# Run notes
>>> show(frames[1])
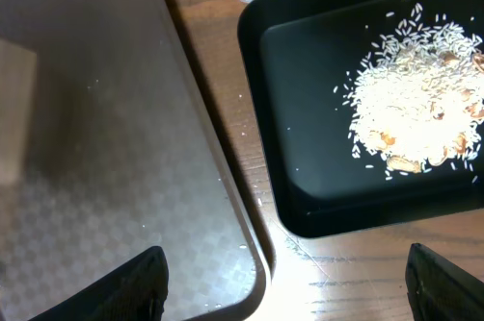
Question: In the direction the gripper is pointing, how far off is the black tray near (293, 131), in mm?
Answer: Looks like 187 millimetres.

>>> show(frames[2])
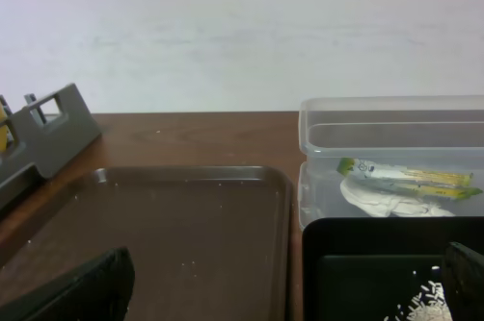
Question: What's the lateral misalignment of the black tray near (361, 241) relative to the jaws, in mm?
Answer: Roughly 77 millimetres to the right.

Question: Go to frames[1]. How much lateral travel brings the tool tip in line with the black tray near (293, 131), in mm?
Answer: Approximately 10 millimetres to the right.

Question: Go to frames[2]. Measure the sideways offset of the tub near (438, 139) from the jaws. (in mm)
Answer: 192 millimetres to the right, more or less.

